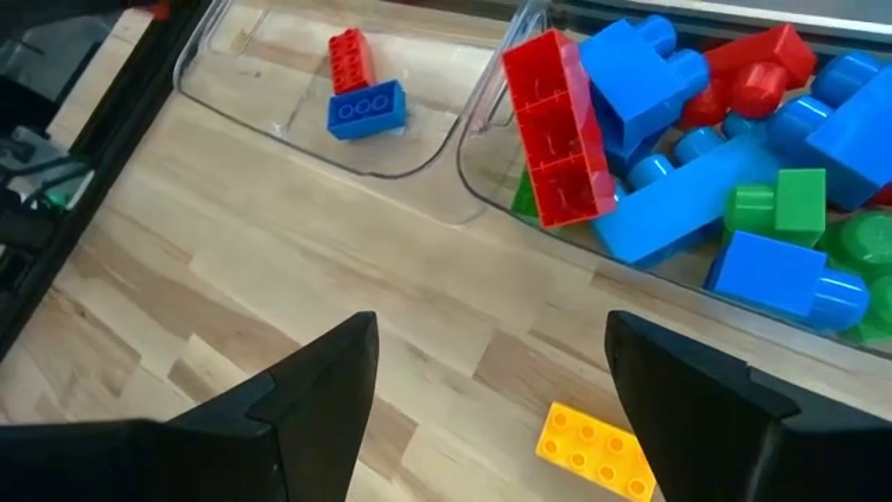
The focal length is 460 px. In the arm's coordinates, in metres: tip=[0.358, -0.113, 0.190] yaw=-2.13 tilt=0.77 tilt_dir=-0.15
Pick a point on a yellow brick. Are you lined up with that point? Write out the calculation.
Yellow brick: pixel (597, 449)
Spot straight below the gripper: (587, 379)
Error right in the image: about 0.004 m
Error up in the image: about -0.040 m
Image right, in the arm's axes = (cos(yaw), sin(yaw)) = (cos(-2.13), sin(-2.13)) = (-0.531, -0.848)
Image up, in the arm's axes = (-sin(yaw), cos(yaw)) = (0.848, -0.531)
Move = error right * image right + error up * image up = 0.004 * (-0.531, -0.848) + (-0.040) * (0.848, -0.531) = (-0.036, 0.018) m
Target = tip + move = (0.358, -0.113) + (-0.036, 0.018) = (0.322, -0.095) m
Distance to move = sqrt((-0.036)^2 + 0.018^2) = 0.040 m
Lined up (within 0.02 m)? 0.040 >= 0.02, so no
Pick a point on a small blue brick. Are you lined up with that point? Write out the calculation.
Small blue brick: pixel (365, 109)
Spot straight below the gripper: (587, 379)
Error right in the image: about -0.153 m
Error up in the image: about 0.216 m
Image right, in the arm's axes = (cos(yaw), sin(yaw)) = (cos(-2.13), sin(-2.13)) = (-0.531, -0.848)
Image up, in the arm's axes = (-sin(yaw), cos(yaw)) = (0.848, -0.531)
Move = error right * image right + error up * image up = -0.153 * (-0.531, -0.848) + 0.216 * (0.848, -0.531) = (0.264, 0.015) m
Target = tip + move = (0.358, -0.113) + (0.264, 0.015) = (0.622, -0.098) m
Distance to move = sqrt(0.264^2 + 0.015^2) = 0.264 m
Lined up (within 0.02 m)? 0.264 >= 0.02, so no
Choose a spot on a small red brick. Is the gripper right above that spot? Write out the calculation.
Small red brick: pixel (349, 59)
Spot straight below the gripper: (587, 379)
Error right in the image: about -0.173 m
Error up in the image: about 0.273 m
Image right, in the arm's axes = (cos(yaw), sin(yaw)) = (cos(-2.13), sin(-2.13)) = (-0.531, -0.848)
Image up, in the arm's axes = (-sin(yaw), cos(yaw)) = (0.848, -0.531)
Move = error right * image right + error up * image up = -0.173 * (-0.531, -0.848) + 0.273 * (0.848, -0.531) = (0.323, 0.002) m
Target = tip + move = (0.358, -0.113) + (0.323, 0.002) = (0.681, -0.111) m
Distance to move = sqrt(0.323^2 + 0.002^2) = 0.323 m
Lined up (within 0.02 m)? 0.323 >= 0.02, so no
